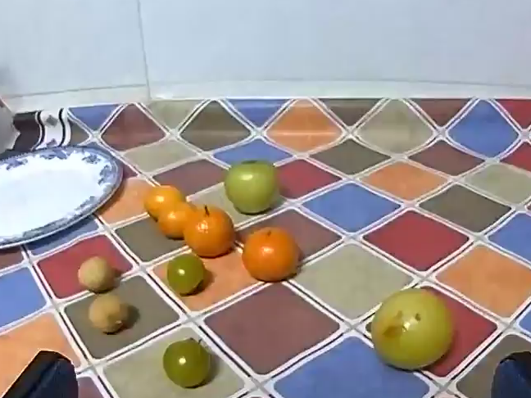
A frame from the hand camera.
> Check whether the large yellow-green fruit at x=413, y=329 measures more than 4.5in from side to side. Answer in JSON.
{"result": false}
> From this vantage point, how far off is the large yellow-green fruit at x=413, y=329 in inches? Answer in JSON.
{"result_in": 10.7}
